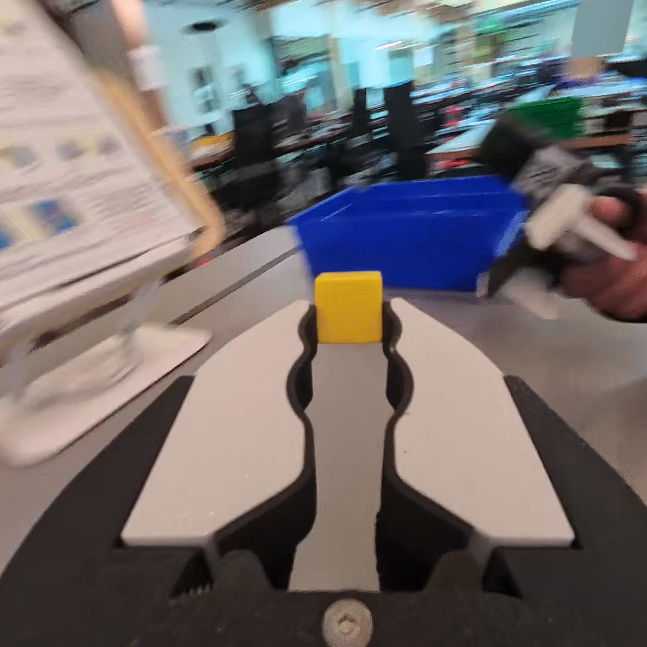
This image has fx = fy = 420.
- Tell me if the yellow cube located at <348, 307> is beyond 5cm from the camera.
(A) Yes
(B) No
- A
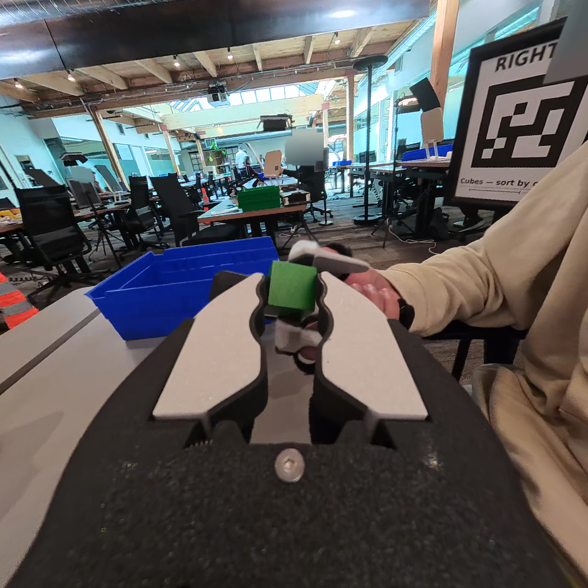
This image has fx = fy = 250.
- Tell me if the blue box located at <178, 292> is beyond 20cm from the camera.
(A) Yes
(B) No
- A
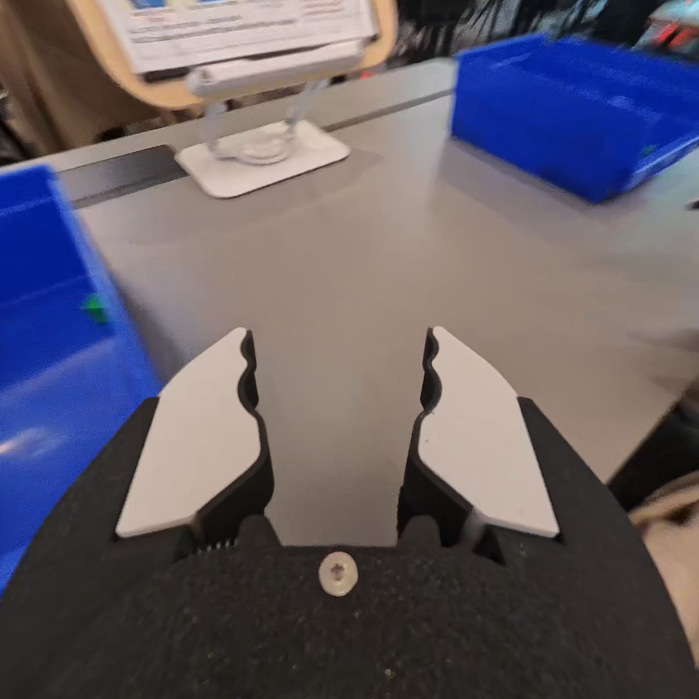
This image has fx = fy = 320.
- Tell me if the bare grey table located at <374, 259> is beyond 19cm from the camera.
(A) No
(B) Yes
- B
